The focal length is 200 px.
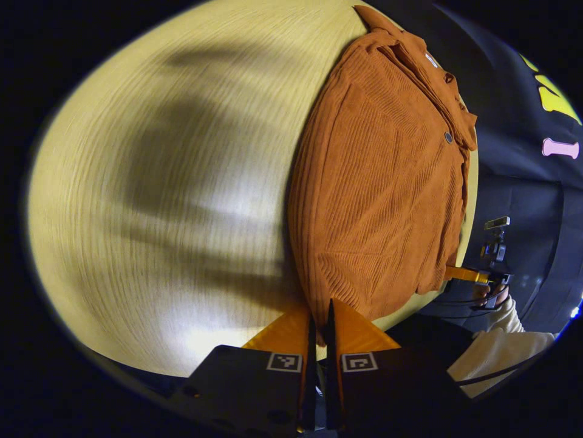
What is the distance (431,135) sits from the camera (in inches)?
7.69

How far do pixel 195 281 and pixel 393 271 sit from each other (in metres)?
0.21

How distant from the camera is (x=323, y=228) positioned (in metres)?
0.14

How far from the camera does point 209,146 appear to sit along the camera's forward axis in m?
0.10

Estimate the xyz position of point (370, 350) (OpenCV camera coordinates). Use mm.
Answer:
(33, 69, 65)

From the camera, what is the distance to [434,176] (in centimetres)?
21.6

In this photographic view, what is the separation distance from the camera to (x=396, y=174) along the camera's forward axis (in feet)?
0.56

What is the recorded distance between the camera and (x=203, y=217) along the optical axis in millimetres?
106

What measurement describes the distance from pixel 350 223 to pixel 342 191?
3.0 cm

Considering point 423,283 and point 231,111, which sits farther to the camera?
point 423,283

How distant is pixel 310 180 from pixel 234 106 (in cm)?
7.4

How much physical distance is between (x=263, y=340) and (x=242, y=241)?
0.07 meters

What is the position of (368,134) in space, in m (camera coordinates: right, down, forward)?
(0.063, -0.084, 0.144)

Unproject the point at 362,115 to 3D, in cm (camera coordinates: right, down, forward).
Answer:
(5.6, -10.1, 13.6)

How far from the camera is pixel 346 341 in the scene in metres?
0.07

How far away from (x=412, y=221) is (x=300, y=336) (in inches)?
8.06

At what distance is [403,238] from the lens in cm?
20.5

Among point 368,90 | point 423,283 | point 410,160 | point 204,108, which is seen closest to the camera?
point 204,108

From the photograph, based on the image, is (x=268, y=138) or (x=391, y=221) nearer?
(x=268, y=138)

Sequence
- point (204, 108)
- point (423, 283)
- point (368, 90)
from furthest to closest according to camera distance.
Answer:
point (423, 283) > point (368, 90) > point (204, 108)

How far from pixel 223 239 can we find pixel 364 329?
0.10m

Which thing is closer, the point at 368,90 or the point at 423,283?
the point at 368,90

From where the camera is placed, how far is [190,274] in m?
0.11
